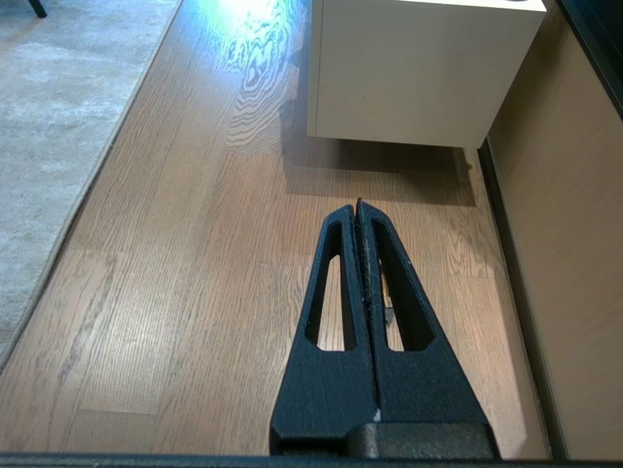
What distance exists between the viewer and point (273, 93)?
3.800 ft

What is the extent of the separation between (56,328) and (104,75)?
2.440 ft

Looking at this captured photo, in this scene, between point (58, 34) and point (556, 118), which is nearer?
point (556, 118)

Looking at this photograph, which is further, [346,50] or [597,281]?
[346,50]

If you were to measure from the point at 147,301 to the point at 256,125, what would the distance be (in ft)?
1.722

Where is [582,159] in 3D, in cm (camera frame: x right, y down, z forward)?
(42.0, -11.6, 63.4)

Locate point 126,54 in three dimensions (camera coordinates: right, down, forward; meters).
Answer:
(-0.541, -0.522, 1.219)

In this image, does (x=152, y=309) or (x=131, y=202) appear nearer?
(x=152, y=309)

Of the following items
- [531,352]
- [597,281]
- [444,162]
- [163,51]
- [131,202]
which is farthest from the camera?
[163,51]

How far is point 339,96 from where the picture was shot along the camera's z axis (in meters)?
0.813

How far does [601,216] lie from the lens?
58.4 centimetres

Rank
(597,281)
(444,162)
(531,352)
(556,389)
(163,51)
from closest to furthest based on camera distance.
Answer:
1. (597,281)
2. (556,389)
3. (531,352)
4. (444,162)
5. (163,51)

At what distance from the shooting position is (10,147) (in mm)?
989

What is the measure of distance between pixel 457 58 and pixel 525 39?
11.4cm

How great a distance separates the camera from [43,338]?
0.740 metres

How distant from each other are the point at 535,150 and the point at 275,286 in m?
0.555

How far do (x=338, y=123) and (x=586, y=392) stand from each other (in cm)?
63.8

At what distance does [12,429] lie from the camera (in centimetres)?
65.6

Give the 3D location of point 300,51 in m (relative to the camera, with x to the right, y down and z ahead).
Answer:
(-0.035, -0.563, 1.283)

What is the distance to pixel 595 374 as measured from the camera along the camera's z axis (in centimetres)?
57.2

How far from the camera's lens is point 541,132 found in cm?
75.1

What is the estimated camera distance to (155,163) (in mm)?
986

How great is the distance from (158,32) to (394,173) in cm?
87.5
